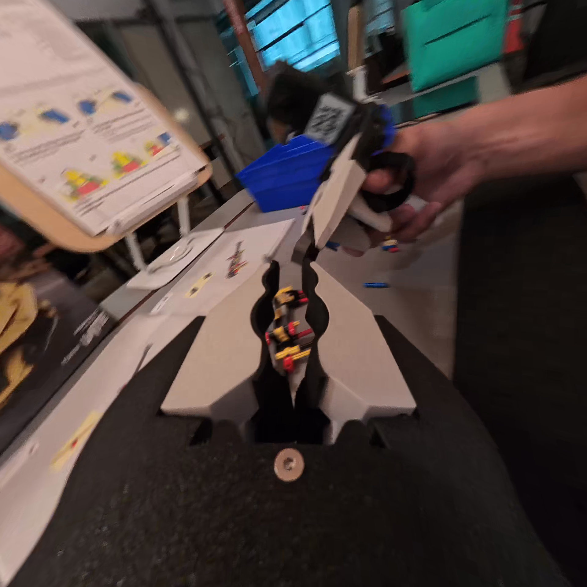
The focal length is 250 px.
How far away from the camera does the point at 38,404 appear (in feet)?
1.078

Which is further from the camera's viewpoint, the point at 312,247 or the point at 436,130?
the point at 436,130

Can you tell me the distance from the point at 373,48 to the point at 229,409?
442.8 cm

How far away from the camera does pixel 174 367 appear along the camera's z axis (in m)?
0.075

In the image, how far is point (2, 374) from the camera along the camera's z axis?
1.000 feet

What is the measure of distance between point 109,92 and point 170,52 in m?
0.353

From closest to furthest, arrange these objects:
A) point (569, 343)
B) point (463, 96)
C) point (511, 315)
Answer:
1. point (569, 343)
2. point (511, 315)
3. point (463, 96)

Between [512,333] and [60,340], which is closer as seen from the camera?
[512,333]

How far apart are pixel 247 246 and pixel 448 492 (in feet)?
1.544

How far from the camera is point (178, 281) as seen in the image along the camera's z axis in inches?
19.37

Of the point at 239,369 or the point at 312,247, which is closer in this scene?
the point at 239,369

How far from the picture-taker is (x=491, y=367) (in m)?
0.154

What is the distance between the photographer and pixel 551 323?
160mm

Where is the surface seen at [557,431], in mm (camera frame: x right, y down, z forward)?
(131, 69, 122)

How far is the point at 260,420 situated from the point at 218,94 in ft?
19.764

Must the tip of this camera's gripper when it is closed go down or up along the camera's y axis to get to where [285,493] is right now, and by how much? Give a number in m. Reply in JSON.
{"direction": "down", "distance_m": 0.052}

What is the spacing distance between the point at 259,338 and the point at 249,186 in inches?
21.28

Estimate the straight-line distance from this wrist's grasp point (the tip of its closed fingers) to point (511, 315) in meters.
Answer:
0.158

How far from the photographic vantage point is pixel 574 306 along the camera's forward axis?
0.162 metres

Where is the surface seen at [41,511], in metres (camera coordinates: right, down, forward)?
(-0.221, 0.191, 0.216)

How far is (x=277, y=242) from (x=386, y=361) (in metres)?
0.385

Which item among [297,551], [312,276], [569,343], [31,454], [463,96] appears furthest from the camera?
[463,96]

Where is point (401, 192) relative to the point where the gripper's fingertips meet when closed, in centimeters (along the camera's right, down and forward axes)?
(8.2, -6.3, 3.5)

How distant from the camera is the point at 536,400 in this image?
133 mm

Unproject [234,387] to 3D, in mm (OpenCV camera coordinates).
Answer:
(-16, 26, 68)

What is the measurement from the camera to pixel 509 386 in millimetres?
143

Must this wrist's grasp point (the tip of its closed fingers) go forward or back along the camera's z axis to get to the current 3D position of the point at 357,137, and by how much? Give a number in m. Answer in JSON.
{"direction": "forward", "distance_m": 0.025}
